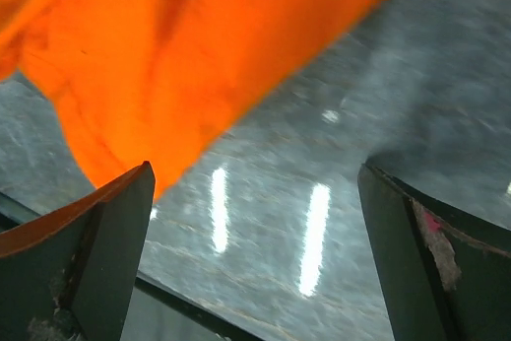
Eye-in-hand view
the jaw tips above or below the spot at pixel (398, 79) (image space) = below
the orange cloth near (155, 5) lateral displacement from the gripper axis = left by 41 mm
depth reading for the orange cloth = 155 mm
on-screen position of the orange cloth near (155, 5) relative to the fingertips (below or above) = above
